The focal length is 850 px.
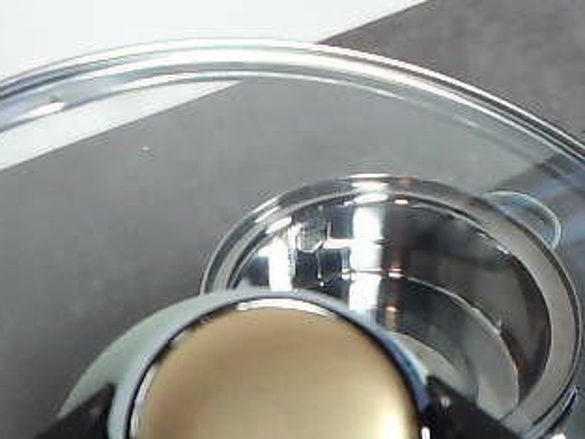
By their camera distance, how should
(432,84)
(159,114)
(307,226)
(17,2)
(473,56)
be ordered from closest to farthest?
1. (432,84)
2. (307,226)
3. (17,2)
4. (159,114)
5. (473,56)

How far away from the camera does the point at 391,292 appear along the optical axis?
0.647 metres

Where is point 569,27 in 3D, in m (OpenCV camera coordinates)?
(0.324, -0.226, 1.011)

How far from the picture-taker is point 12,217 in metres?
0.802

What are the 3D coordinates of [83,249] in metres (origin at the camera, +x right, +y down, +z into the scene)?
(-0.192, 0.027, 0.771)

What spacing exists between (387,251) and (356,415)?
531 millimetres

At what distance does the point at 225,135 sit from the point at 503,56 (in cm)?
33.7

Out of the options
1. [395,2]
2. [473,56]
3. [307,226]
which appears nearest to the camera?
[307,226]

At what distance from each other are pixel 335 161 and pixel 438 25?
0.965 feet

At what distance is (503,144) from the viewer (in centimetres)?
24.0

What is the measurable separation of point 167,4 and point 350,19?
251 mm

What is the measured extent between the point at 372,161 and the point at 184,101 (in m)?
0.226

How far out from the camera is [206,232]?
779 millimetres

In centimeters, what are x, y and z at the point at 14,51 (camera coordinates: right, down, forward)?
(-26.0, -15.7, 79.0)

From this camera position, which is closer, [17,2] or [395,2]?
[17,2]

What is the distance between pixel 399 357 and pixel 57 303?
65.3cm

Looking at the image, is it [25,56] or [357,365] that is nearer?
[357,365]

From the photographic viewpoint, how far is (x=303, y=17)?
3.188 ft

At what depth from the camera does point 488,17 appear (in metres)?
1.037

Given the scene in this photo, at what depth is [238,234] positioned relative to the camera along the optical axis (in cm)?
56.8

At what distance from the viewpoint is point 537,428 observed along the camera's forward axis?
472 millimetres

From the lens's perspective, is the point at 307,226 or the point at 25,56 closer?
the point at 307,226

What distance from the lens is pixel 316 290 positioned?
0.625m
